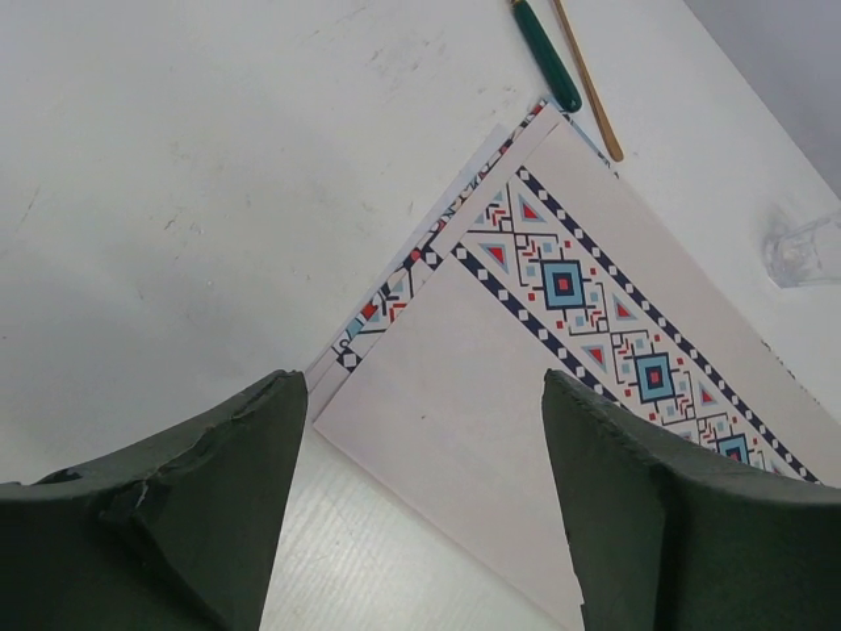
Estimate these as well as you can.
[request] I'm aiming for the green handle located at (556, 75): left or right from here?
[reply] Right, I think.
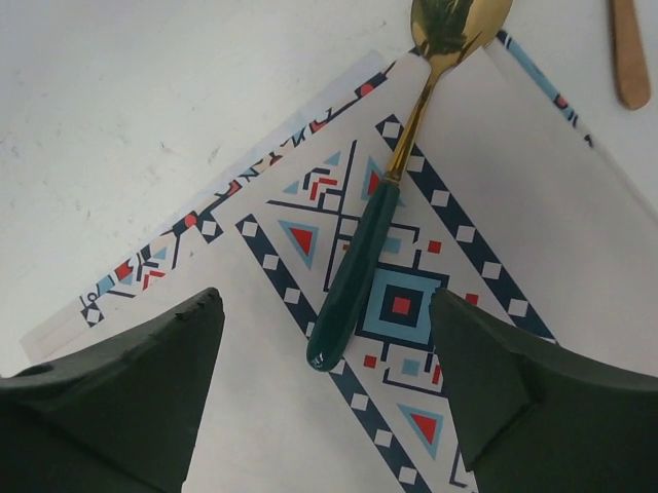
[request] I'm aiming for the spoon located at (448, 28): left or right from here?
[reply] Right, I think.
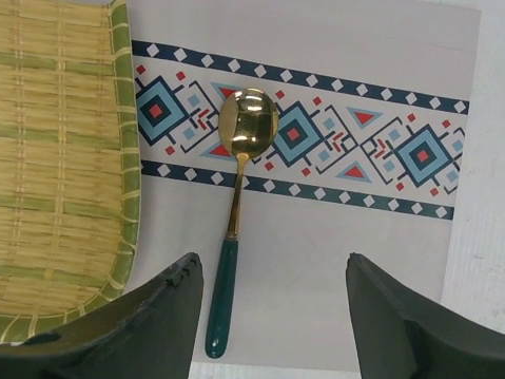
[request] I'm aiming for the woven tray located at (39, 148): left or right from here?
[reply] Left, I think.
